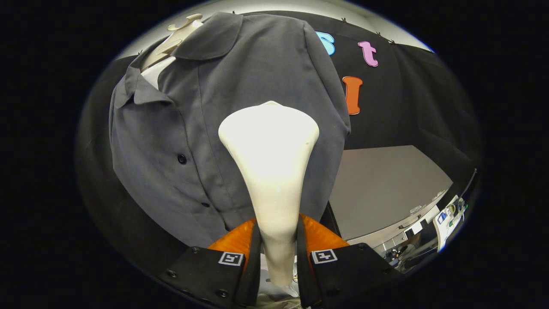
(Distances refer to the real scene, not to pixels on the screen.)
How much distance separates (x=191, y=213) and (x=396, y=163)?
618 mm

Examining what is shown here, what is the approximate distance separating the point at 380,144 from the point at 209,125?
1340 mm

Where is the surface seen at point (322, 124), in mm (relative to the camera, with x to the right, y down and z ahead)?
(60, -56, 177)

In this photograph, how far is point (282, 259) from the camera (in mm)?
113

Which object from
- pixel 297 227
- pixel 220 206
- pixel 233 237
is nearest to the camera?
pixel 233 237

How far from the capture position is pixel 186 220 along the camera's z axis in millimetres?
239

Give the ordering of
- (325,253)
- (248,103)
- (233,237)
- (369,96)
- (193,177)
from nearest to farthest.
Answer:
1. (325,253)
2. (233,237)
3. (248,103)
4. (193,177)
5. (369,96)

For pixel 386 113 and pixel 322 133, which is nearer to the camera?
pixel 322 133

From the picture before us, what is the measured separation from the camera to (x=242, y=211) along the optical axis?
0.771 feet

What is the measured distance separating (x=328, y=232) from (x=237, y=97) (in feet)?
0.633

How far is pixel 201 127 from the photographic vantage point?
0.538ft

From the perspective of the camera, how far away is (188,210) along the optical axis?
22.3 cm

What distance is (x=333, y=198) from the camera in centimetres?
28.7

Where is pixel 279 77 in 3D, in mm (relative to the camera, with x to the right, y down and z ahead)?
(1, -118, 148)

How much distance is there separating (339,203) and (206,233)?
322mm

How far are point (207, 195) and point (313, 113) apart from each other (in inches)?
8.73

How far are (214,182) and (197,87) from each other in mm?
163

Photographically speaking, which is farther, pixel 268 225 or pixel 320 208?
pixel 320 208

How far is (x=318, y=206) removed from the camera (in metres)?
0.234

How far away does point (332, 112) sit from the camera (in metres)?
0.169

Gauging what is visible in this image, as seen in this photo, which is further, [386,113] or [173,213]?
[386,113]

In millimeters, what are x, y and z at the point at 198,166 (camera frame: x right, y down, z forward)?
(-120, 10, 187)

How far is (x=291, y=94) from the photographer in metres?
0.160
